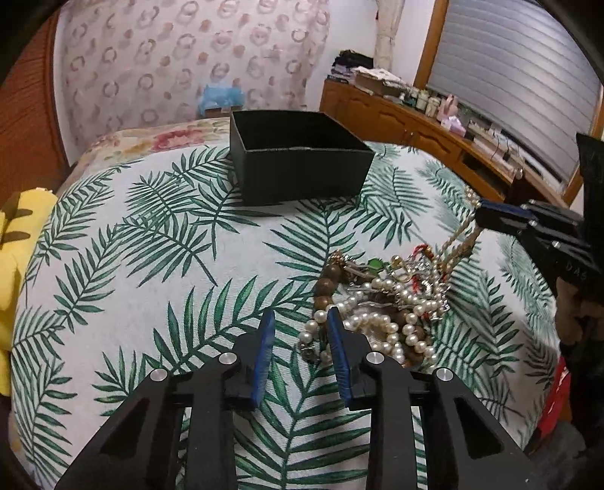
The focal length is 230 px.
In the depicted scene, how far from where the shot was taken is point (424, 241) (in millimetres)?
218

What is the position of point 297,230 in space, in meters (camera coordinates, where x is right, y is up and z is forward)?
(-0.004, 0.022, 0.196)

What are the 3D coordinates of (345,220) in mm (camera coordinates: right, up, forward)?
(41, 34, 216)

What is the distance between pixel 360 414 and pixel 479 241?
0.270m

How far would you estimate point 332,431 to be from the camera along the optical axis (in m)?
0.102

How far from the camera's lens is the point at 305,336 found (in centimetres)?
13.0

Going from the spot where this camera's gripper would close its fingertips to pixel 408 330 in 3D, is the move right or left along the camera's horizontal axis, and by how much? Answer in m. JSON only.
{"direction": "right", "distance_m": 0.068}

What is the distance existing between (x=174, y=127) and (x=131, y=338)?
129.1 centimetres

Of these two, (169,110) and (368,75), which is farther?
(169,110)

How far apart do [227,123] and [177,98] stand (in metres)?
0.900

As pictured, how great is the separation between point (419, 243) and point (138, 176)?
0.325m

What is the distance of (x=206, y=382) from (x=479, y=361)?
0.654 feet

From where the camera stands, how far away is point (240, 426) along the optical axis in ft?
0.317

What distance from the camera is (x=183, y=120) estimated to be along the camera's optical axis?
1531 mm

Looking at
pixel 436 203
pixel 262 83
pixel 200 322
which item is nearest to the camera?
pixel 200 322

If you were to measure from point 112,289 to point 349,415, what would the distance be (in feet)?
0.598

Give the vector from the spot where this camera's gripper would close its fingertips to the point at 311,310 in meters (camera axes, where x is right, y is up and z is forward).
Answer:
(0.007, 0.000, 0.020)

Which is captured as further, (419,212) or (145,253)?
(419,212)

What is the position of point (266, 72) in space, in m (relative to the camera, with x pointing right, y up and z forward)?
(-0.302, 1.578, 1.517)

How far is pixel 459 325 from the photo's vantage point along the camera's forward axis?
0.159 m

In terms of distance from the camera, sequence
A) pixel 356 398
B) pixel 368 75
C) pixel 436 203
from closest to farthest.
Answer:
pixel 356 398 < pixel 436 203 < pixel 368 75

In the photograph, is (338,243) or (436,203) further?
(436,203)

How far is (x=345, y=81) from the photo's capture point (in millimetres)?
1614

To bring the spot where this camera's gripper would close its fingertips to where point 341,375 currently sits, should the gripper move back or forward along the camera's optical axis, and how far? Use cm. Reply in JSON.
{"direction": "back", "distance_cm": 5.3}

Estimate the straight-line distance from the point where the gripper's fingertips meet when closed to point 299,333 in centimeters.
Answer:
1.3

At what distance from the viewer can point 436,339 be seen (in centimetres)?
14.8

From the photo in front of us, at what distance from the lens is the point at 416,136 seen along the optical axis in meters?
1.202
